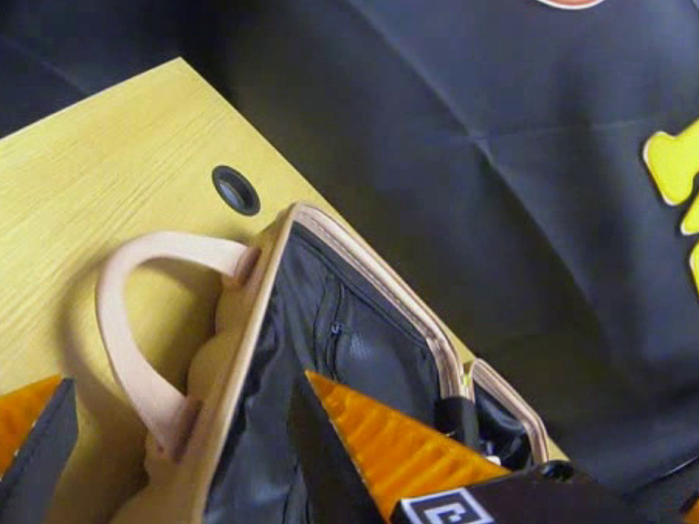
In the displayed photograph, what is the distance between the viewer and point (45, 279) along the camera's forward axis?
7.32 inches

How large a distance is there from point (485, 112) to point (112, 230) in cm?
38.5

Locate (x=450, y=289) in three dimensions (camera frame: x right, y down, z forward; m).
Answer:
(0.129, 0.042, 0.619)

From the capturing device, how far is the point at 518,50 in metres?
0.427

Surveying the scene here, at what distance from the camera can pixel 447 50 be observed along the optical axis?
430mm

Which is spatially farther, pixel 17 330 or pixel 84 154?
pixel 84 154

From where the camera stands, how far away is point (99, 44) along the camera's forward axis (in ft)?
1.389

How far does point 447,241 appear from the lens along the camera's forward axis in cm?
57.2

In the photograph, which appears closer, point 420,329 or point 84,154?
point 84,154

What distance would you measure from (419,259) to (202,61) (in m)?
0.356

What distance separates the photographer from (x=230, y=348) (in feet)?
0.636

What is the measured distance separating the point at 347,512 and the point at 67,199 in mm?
215

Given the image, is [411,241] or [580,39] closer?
[580,39]

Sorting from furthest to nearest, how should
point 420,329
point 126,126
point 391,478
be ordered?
point 420,329
point 126,126
point 391,478

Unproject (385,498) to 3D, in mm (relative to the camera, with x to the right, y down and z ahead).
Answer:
(11, 55, 90)

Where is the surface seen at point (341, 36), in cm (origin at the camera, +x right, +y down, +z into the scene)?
(0.3, -23.9, 42.4)

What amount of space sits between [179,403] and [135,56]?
0.443m

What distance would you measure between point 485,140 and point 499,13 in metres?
0.147

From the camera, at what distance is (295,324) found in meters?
0.264

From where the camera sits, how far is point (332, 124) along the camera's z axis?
0.484m

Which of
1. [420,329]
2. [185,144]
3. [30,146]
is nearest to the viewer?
[30,146]

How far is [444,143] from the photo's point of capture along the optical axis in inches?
19.37

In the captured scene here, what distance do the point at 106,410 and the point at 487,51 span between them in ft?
1.495
